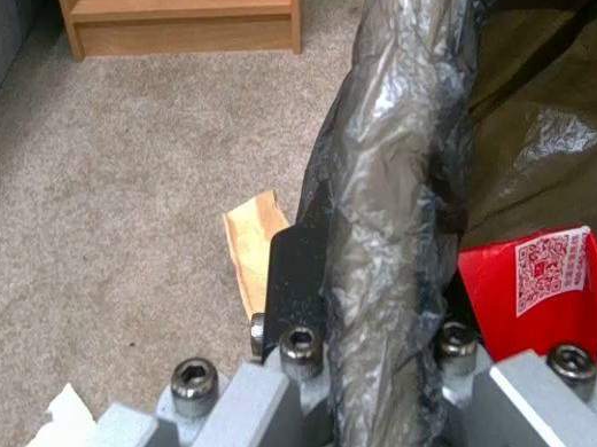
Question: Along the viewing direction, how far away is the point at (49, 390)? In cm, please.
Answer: I'd estimate 55.5 centimeters.

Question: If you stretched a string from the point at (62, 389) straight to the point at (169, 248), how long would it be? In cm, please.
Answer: Close to 15.9 centimeters.

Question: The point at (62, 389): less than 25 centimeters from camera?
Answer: Nope.

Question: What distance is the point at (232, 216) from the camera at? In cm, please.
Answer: Depth: 62.2 centimeters.

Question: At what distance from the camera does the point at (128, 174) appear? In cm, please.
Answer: Roughly 71.8 centimeters from the viewpoint.

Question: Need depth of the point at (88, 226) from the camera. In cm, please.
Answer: Maybe 67.1 centimeters.

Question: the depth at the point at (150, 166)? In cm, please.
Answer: Somewhere near 72.4 centimeters.

